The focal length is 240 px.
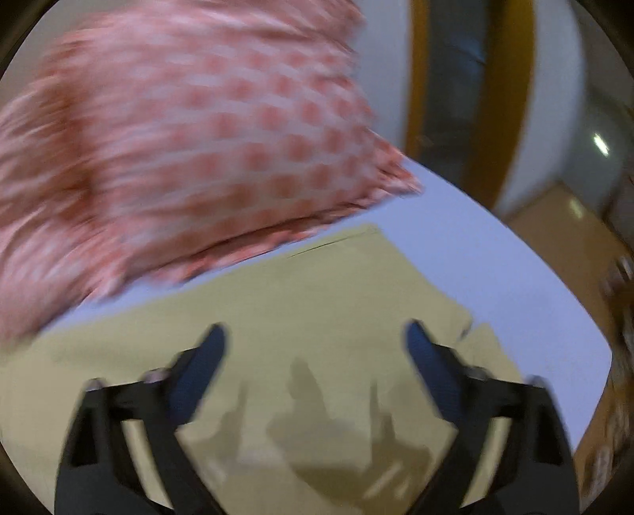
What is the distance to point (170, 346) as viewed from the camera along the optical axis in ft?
0.623

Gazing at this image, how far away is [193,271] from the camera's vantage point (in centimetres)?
25.4

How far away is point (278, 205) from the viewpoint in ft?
0.869

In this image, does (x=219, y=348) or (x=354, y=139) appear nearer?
(x=219, y=348)

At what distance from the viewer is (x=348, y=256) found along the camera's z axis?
0.254 m

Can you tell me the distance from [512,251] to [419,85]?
0.469 meters

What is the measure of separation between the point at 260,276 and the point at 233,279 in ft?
0.097

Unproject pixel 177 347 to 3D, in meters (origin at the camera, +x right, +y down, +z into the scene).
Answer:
(-0.130, 0.083, 0.190)

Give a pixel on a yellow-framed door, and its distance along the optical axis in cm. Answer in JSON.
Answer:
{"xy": [476, 99], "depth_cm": 95.9}

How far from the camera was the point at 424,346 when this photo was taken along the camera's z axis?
0.290ft

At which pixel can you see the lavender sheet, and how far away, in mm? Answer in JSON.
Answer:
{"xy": [495, 277], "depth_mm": 231}

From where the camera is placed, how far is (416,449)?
0.405 feet

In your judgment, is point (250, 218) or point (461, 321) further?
point (250, 218)

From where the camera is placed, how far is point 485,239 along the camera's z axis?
276 mm

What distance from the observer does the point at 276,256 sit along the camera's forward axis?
267mm

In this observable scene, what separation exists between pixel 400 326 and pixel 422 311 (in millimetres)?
28

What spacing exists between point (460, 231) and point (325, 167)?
0.195 metres

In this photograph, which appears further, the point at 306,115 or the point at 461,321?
the point at 306,115

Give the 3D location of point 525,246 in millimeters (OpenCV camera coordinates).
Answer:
(307, -17, 262)
